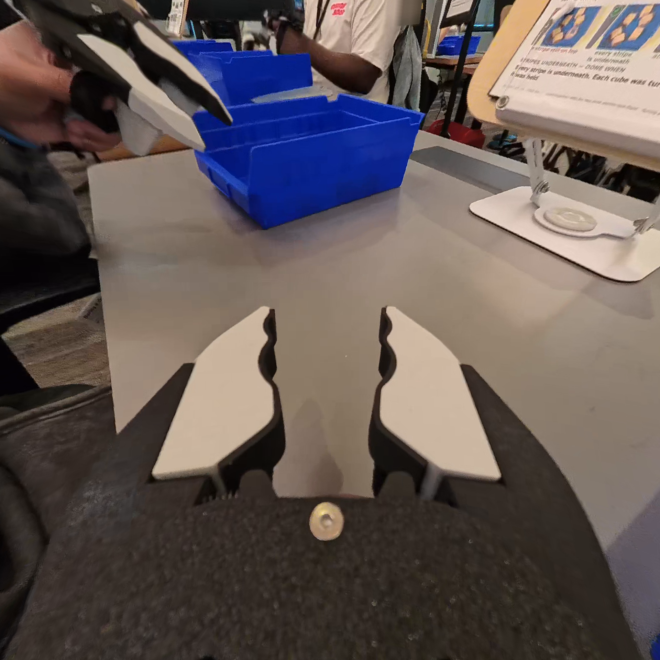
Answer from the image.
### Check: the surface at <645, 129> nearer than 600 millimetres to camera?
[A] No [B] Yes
[B]

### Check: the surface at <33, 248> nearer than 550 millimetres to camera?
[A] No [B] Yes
[B]

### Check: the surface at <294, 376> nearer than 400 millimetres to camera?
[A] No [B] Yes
[B]

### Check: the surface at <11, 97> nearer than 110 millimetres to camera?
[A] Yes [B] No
[B]

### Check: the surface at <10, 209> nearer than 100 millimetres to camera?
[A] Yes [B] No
[B]

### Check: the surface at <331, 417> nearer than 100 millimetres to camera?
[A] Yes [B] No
[B]

